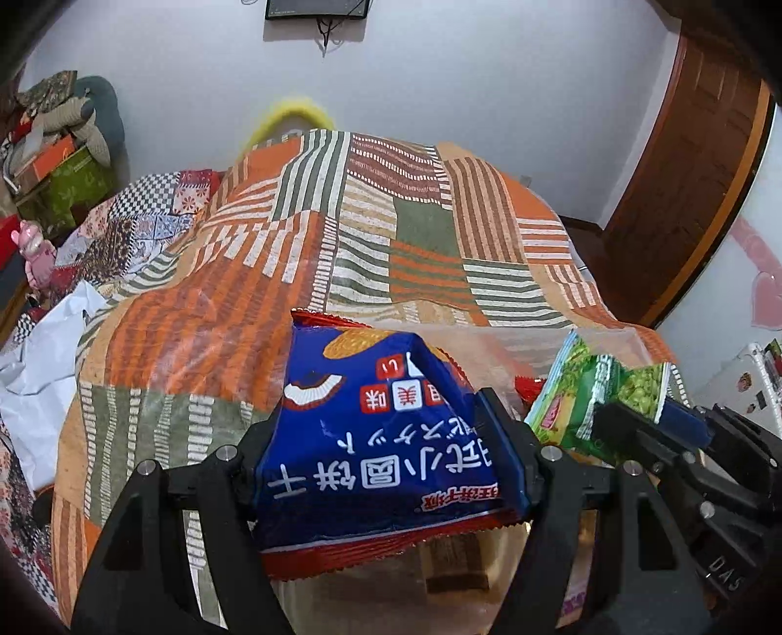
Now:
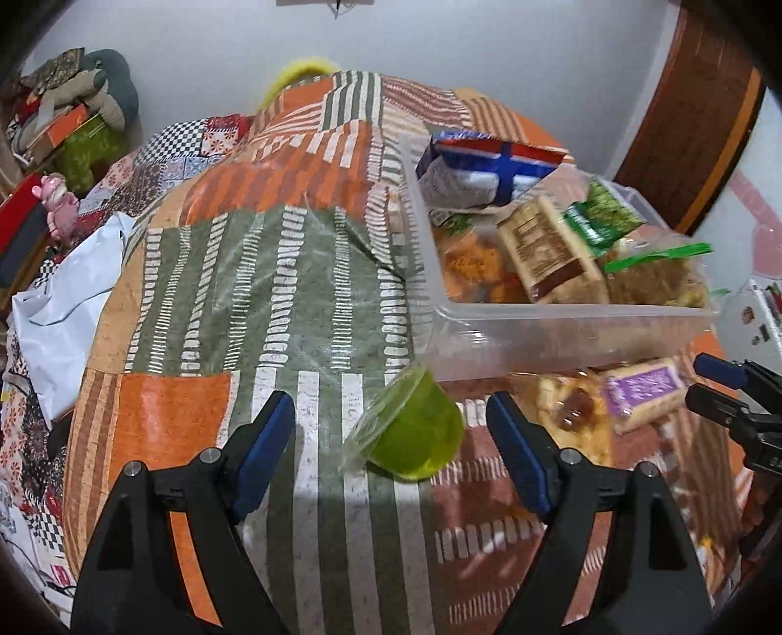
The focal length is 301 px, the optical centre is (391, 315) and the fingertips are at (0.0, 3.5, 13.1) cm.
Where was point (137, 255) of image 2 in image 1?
[75, 404]
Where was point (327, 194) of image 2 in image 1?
[233, 379]
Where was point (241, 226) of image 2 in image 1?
[152, 413]
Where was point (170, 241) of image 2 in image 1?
[100, 399]
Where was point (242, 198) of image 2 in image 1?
[153, 371]
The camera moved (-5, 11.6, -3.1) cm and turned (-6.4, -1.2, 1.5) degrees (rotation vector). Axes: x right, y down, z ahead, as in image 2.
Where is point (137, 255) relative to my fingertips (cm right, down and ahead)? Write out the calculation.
In image 1: (75, 404)
Lens distortion: too large to triangulate
Estimated depth ≈ 18.2 cm
Right of the camera ≈ -21.5 cm
Down from the camera ≈ -5.1 cm
From the fingertips = (right, down, depth) − fingertips = (-21.5, -5.1, 18.2) − (0.0, 3.5, 13.1) = (-21.5, -8.6, 5.1) cm
Between the fingers? no
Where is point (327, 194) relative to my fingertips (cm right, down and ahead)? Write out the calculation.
In image 1: (233, 379)
Lens distortion: too large to triangulate
Estimated depth ≈ 21.5 cm
Right of the camera ≈ -5.0 cm
Down from the camera ≈ -9.4 cm
From the fingertips = (right, down, depth) − fingertips = (-5.0, -9.4, 21.5) − (0.0, 3.5, 13.1) = (-5.0, -12.9, 8.4) cm
Between the fingers? no
